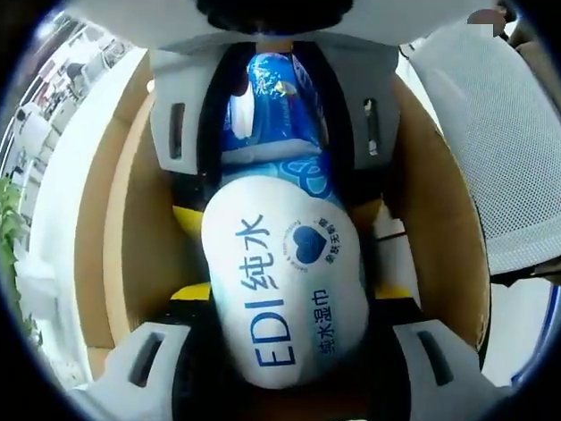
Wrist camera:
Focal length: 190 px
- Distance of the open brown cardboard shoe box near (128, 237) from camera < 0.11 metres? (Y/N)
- Y
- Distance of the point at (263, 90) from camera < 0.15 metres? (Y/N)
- Y
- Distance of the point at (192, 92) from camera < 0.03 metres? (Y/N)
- N
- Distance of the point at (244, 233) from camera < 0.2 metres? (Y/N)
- Y
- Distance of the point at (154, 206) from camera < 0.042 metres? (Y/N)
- N
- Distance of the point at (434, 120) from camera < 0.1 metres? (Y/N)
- N
